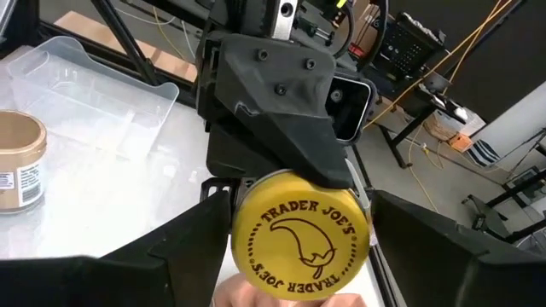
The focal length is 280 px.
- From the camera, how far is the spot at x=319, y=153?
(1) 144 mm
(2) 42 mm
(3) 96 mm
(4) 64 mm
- 3
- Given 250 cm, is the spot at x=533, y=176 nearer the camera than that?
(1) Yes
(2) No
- 2
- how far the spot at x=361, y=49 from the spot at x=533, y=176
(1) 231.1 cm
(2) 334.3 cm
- 2
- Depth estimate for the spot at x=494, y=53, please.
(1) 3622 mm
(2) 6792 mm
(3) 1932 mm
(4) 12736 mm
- 1
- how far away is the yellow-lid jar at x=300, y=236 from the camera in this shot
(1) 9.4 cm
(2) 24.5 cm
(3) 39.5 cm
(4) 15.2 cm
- 1
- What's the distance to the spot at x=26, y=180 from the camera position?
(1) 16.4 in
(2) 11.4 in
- 2
